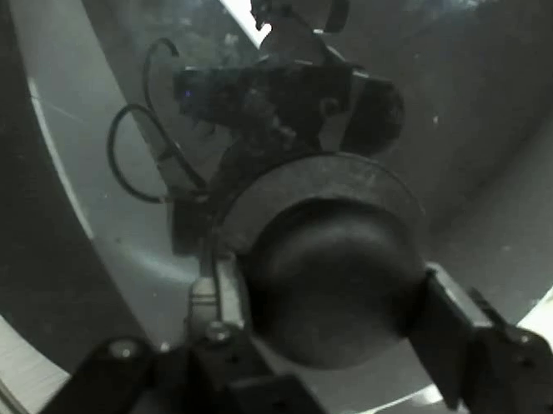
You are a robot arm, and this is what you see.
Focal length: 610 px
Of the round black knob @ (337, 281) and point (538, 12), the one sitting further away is point (538, 12).
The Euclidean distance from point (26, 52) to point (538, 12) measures 6.3 inches.
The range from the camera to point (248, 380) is 4.0 inches.
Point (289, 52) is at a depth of 7.7 inches.
